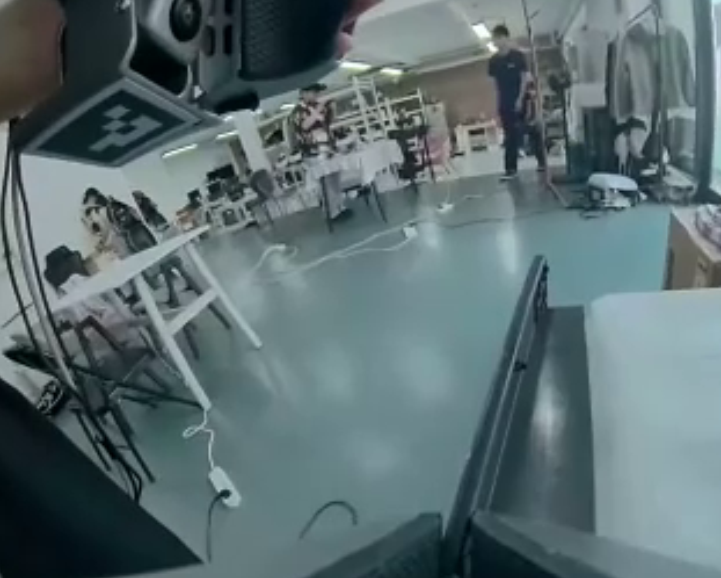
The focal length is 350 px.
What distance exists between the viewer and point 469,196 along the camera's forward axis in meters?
3.539

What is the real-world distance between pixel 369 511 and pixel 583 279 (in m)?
1.548

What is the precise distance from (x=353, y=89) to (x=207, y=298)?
4003 mm

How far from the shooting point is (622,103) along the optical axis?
2145 mm

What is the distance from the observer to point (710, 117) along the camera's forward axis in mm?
1619

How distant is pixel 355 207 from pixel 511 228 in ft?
7.267

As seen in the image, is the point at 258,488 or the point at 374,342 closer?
the point at 258,488

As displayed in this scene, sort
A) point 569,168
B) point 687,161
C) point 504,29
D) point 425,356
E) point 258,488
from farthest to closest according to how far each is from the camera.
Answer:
point 504,29, point 569,168, point 687,161, point 425,356, point 258,488

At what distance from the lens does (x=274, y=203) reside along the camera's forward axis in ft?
15.471

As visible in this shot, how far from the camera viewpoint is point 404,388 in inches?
55.05

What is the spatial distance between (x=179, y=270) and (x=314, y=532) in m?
1.772

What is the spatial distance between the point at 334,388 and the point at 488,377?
0.678m

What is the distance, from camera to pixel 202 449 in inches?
56.94

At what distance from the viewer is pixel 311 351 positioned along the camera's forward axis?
187.0cm

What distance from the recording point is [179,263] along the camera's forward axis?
219.8cm

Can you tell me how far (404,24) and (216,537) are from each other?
580.6cm

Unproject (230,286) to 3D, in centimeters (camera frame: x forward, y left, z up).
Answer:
(317.1, 115.2, 3.5)

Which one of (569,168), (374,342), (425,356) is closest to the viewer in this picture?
(425,356)

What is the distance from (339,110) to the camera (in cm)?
462.6

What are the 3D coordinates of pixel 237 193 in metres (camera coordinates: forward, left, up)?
(4.755, 1.647, 1.265)

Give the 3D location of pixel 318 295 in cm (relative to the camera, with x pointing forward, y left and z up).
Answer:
(244.2, 28.5, -4.5)

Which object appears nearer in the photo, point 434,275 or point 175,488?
point 175,488

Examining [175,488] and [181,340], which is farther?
[181,340]
